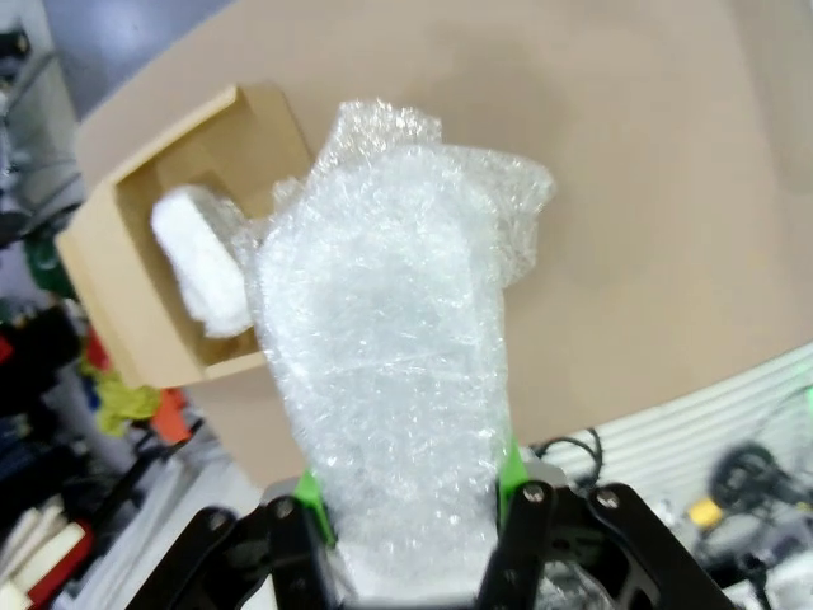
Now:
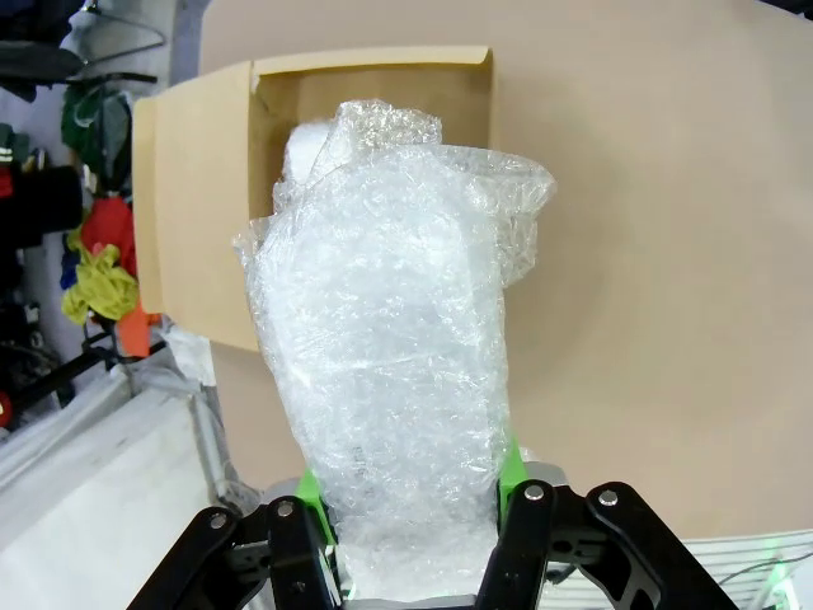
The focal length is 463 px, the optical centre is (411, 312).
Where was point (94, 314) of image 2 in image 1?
[131, 421]
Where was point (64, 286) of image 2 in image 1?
[93, 409]
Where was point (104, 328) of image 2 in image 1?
[145, 429]
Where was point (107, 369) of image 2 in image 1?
[163, 463]
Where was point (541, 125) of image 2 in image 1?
[328, 110]
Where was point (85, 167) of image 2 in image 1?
[68, 300]
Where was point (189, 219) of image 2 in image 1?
[123, 305]
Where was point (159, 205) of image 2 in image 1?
[105, 304]
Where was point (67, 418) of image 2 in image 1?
[146, 520]
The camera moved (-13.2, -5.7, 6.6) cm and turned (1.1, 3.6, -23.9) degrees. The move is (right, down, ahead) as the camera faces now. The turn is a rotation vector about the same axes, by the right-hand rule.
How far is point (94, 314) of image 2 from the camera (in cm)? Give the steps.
Same point in image 1: (131, 421)
Lens distortion: too large to triangulate
Estimated depth: about 150.2 cm
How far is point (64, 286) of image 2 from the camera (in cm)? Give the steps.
Same point in image 1: (93, 409)
Lens distortion: too large to triangulate
Estimated depth: about 135.2 cm
